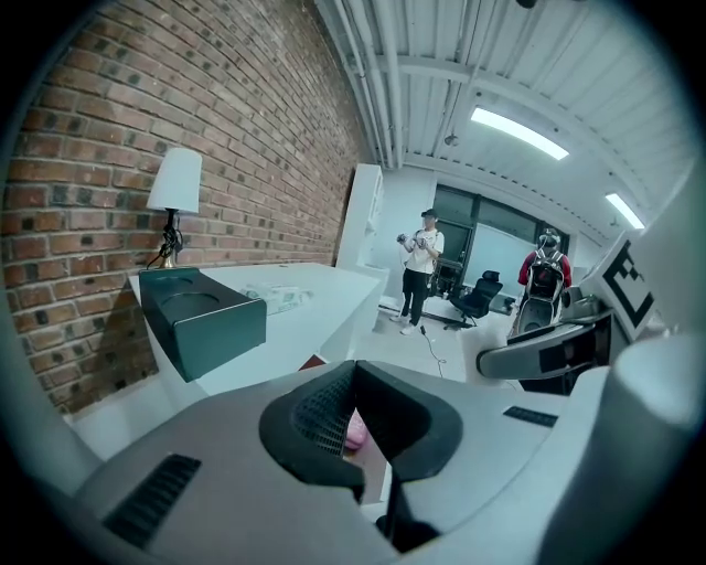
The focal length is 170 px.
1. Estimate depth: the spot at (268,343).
28.1 cm, roughly.
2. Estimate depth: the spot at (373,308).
204.0 cm, roughly.
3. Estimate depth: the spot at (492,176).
254.6 cm, roughly.
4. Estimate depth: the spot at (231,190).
60.3 cm, roughly.
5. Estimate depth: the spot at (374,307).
203.6 cm, roughly.
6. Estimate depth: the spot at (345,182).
182.9 cm, roughly.
